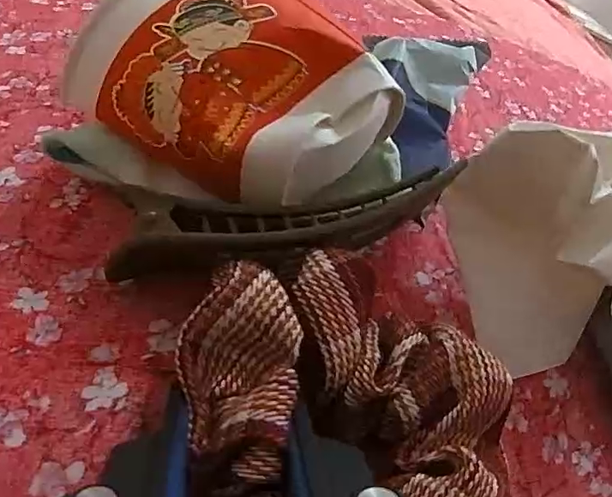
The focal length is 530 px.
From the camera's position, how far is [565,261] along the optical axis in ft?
0.507

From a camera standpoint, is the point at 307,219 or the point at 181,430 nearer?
the point at 181,430

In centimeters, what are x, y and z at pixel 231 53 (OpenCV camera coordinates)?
(-1.9, -5.3, 13.6)

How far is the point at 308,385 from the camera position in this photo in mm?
115

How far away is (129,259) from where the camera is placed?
0.441ft

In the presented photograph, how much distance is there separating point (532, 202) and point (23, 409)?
15.9cm

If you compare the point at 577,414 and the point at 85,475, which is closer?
the point at 85,475

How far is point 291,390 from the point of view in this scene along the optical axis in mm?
107

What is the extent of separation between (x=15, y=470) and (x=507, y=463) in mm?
135

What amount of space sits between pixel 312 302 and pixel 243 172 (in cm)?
3.9

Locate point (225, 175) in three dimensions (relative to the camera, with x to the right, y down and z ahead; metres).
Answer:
(-0.021, -0.019, 0.136)

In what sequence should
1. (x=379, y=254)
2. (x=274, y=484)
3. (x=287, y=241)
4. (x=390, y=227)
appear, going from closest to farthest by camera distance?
(x=274, y=484) → (x=287, y=241) → (x=390, y=227) → (x=379, y=254)

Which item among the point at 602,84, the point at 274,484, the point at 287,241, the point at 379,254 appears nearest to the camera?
the point at 274,484

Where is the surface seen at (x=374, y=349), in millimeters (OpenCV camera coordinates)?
(16, 23, 121)

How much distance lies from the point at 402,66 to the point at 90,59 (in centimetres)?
12.1

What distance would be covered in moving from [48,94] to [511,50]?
367 mm

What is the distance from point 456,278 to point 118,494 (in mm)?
143

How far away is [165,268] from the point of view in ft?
0.476

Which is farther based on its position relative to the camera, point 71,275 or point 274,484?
point 71,275

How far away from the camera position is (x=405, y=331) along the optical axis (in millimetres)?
128

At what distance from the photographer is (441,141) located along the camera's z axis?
189 millimetres

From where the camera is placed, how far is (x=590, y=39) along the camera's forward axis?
170.0cm

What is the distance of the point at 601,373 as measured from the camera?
0.178 metres
